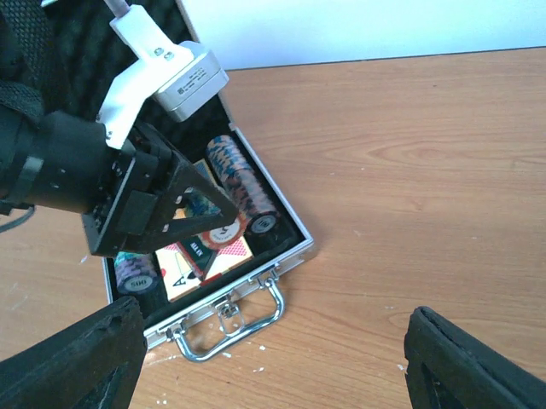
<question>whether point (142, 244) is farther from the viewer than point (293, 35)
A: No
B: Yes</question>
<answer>A: No</answer>
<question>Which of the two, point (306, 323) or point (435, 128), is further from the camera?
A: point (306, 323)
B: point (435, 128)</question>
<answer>B: point (435, 128)</answer>
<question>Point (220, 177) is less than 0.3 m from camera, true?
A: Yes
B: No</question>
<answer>B: No</answer>
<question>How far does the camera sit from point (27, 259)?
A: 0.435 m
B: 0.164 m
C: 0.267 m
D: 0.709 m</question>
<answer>A: 0.435 m</answer>
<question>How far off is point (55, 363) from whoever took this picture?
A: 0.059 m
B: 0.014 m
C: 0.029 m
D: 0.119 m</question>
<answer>A: 0.059 m</answer>
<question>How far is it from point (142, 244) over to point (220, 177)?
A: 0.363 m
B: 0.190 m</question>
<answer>B: 0.190 m</answer>
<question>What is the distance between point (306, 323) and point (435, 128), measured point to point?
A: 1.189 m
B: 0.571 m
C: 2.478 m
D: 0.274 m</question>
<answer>D: 0.274 m</answer>
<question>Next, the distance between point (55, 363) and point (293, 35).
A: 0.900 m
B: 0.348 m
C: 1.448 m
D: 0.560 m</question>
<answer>D: 0.560 m</answer>
